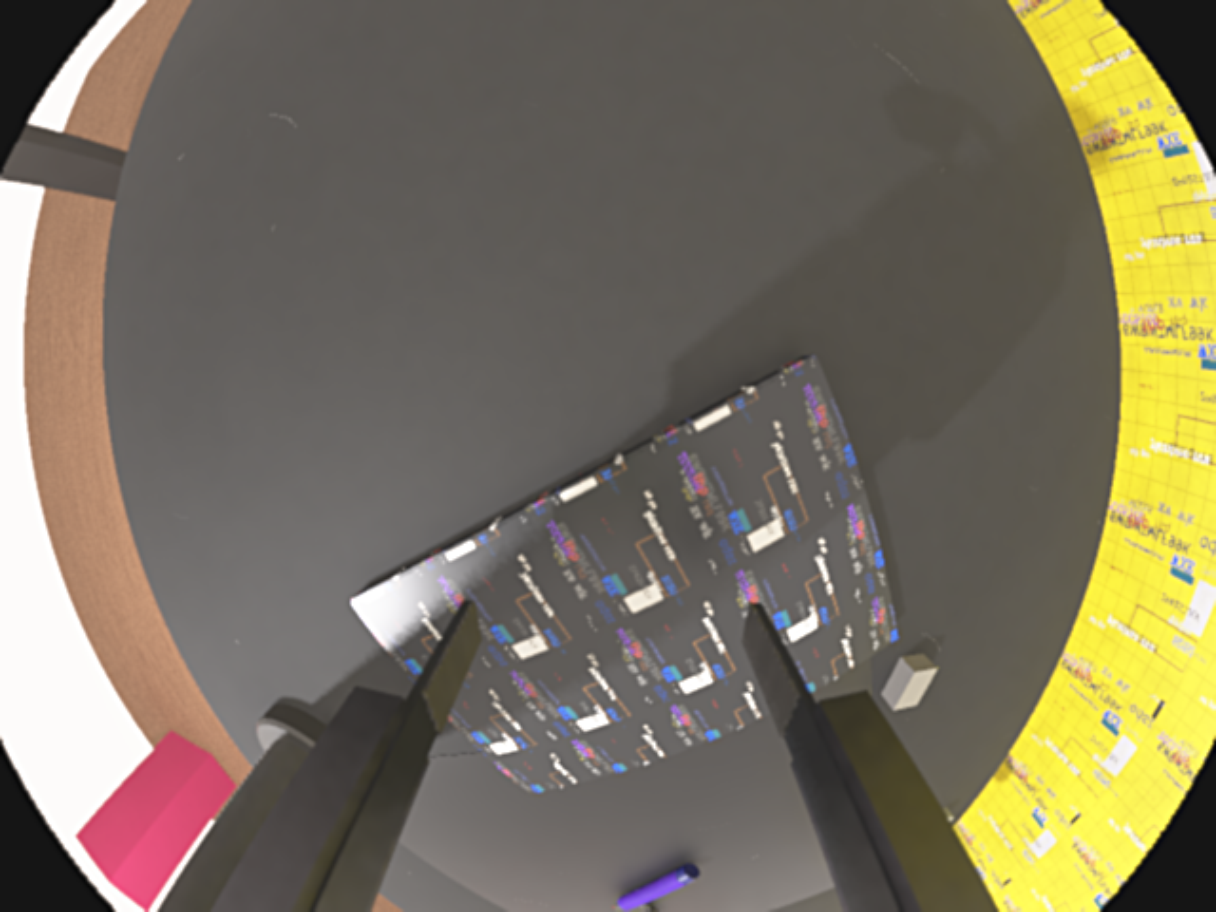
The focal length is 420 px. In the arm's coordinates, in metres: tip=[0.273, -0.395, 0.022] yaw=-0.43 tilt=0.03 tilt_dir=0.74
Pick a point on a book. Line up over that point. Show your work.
Book: at (654, 588)
Spot straight below the gripper: (611, 582)
Error right in the picture ≈ 0.016 m
Error up in the picture ≈ -0.002 m
Picture right, in the arm's axes = (cos(yaw), sin(yaw)) = (cos(-0.43), sin(-0.43)) = (0.909, -0.417)
Picture up, in the arm's axes = (-sin(yaw), cos(yaw)) = (0.417, 0.909)
Move = error right * picture right + error up * picture up = 0.016 * (0.909, -0.417) + (-0.002) * (0.417, 0.909) = (0.014, -0.008) m
Target = tip + move = (0.273, -0.395) + (0.014, -0.008) = (0.287, -0.403) m
Length of the move = sqrt(0.014^2 + (-0.008)^2) = 0.016 m
Lined up before moving (within 0.02 m)? 0.016 < 0.02, so yes
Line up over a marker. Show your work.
Marker: at (658, 888)
Spot straight below the gripper: (611, 582)
Error right in the picture ≈ 0.044 m
Error up in the picture ≈ -0.321 m
Picture right, in the arm's axes = (cos(yaw), sin(yaw)) = (cos(-0.43), sin(-0.43)) = (0.909, -0.417)
Picture up, in the arm's axes = (-sin(yaw), cos(yaw)) = (0.417, 0.909)
Move = error right * picture right + error up * picture up = 0.044 * (0.909, -0.417) + (-0.321) * (0.417, 0.909) = (-0.094, -0.310) m
Target = tip + move = (0.273, -0.395) + (-0.094, -0.310) = (0.179, -0.705) m
Length of the move = sqrt((-0.094)^2 + (-0.310)^2) = 0.324 m
Lined up before moving (within 0.02 m)? 0.324 >= 0.02, so no
